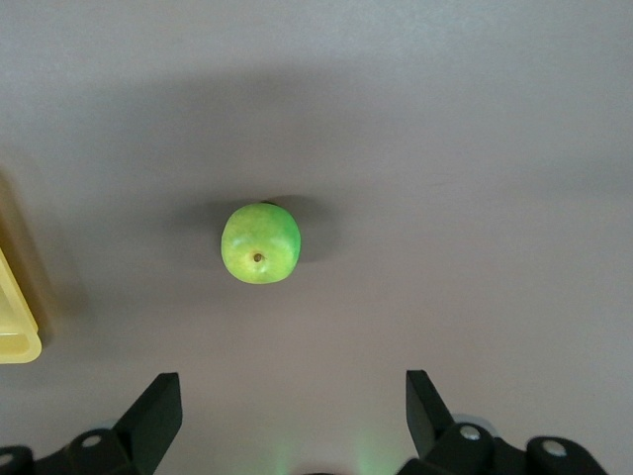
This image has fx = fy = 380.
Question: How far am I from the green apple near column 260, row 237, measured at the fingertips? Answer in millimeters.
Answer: 214

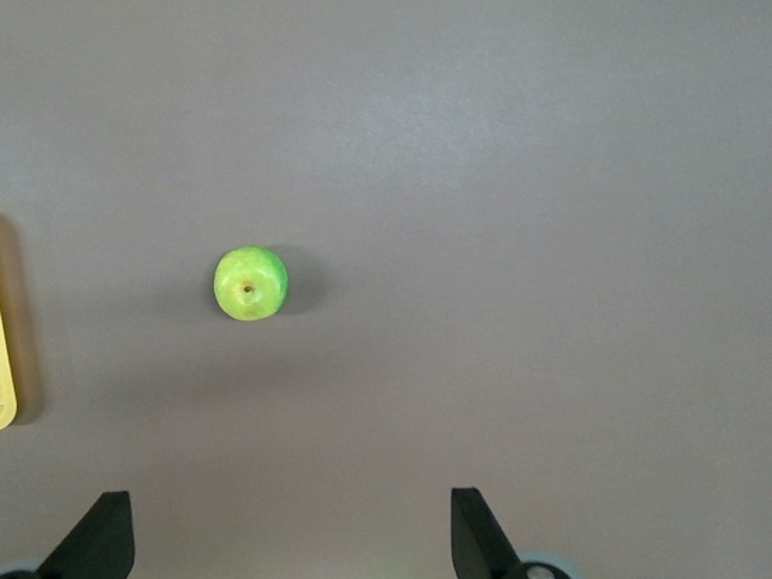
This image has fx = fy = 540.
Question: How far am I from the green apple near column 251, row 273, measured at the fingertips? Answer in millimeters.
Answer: 422

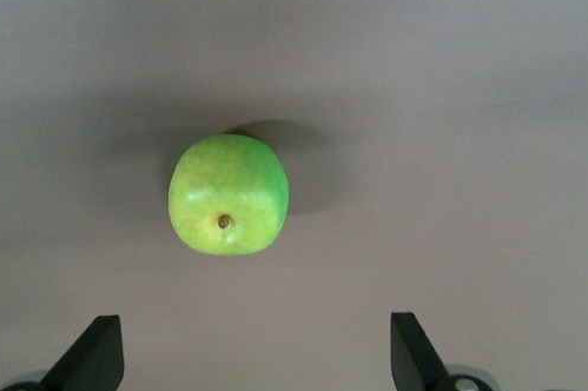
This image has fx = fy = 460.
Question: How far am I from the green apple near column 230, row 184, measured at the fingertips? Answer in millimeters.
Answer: 128

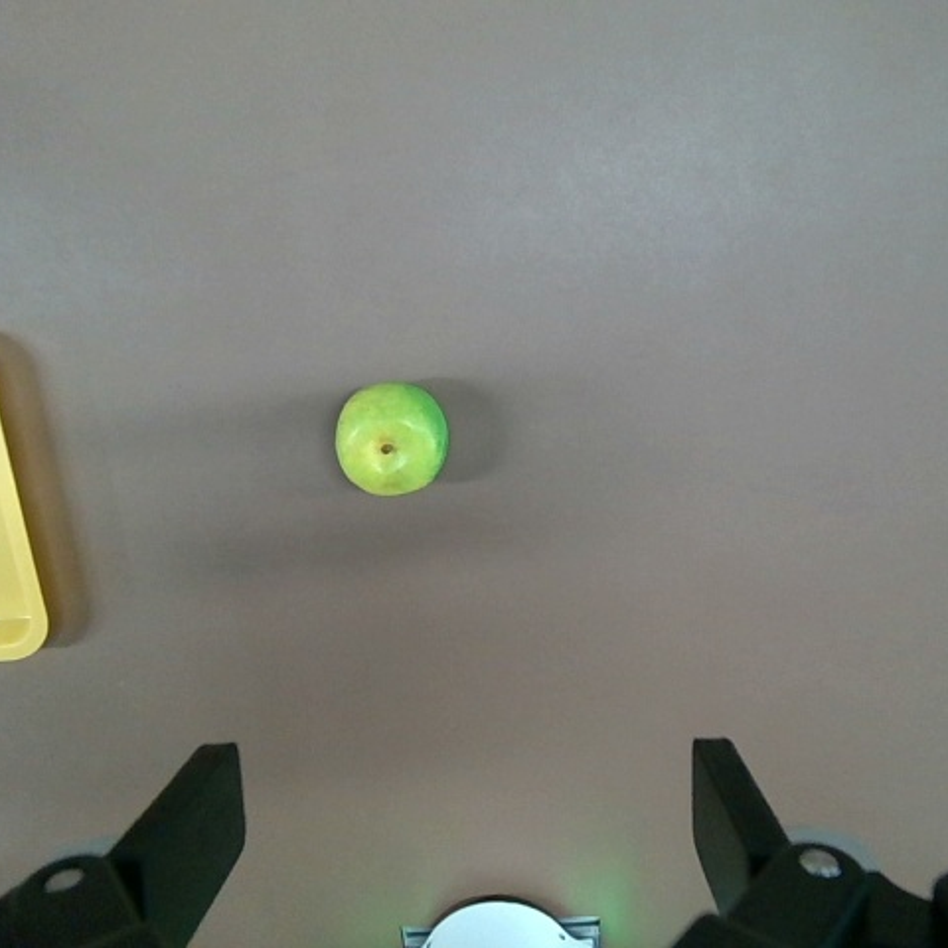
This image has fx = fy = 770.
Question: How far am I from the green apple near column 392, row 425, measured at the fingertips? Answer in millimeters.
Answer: 385

